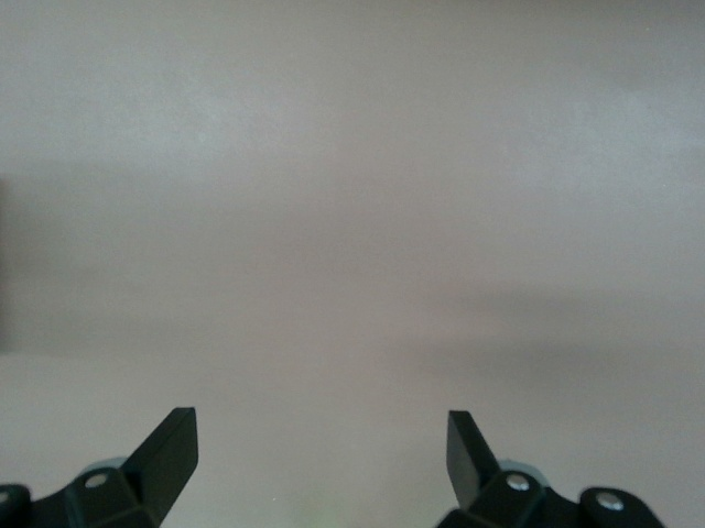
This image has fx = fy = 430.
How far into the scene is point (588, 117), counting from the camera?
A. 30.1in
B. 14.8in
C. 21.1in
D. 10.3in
C

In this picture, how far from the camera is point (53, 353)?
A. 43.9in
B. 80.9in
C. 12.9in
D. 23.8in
D

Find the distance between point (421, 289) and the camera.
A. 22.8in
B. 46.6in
A

